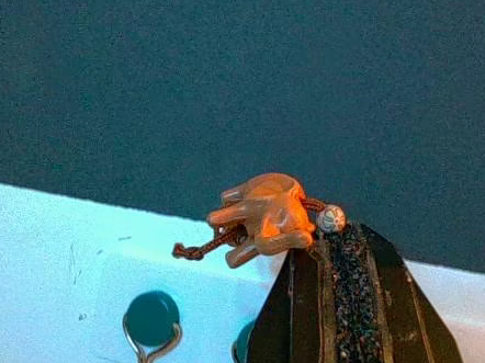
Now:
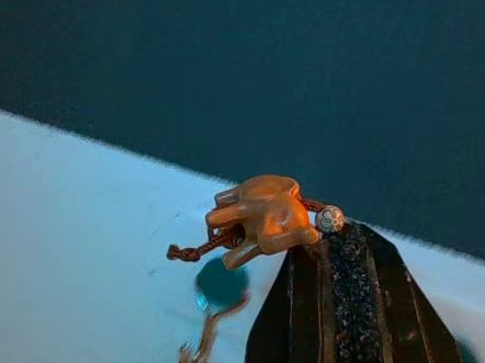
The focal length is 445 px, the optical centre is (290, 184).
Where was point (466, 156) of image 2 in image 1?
[391, 146]
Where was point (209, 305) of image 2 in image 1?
[139, 347]
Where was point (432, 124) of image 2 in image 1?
[351, 116]
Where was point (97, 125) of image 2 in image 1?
[1, 165]
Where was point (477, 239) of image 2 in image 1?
[413, 237]
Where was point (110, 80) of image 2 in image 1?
[8, 113]
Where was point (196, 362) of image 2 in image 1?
out of view
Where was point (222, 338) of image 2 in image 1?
out of view
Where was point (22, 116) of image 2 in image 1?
out of view
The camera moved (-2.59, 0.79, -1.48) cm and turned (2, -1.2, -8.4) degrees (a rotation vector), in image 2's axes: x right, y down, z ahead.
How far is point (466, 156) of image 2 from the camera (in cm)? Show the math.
In image 1: (391, 146)
Lens distortion: small
Without the rotation = (391, 146) rotated by (-2, 1.2, 8.4) degrees = (404, 177)
Shift in x = 404 − 466 = -62 px
Pixels from centre = 404 − 290 = 114 px
Depth = (focal length × move right − pixels from centre × move ahead) / shift = (445 × (-2.59) − 114 × (-1.48)) / (-62) = (-1152.55 − (-168.72)) / (-62) = -983.83 / (-62) = 15.9 cm
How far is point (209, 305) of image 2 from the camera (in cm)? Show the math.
In image 1: (139, 347)
Lens distortion: small
Without the rotation = (139, 347) rotated by (-2, 1.2, 8.4) degrees = (124, 340)
Shift in x = 124 − 209 = -85 px
Pixels from centre = 124 − 290 = -166 px
Depth = (focal length × move right − pixels from centre × move ahead) / shift = (445 × (-2.59) − (-166) × (-1.48)) / (-85) = (-1152.55 − 245.68) / (-85) = -1398.23 / (-85) = 16.4 cm
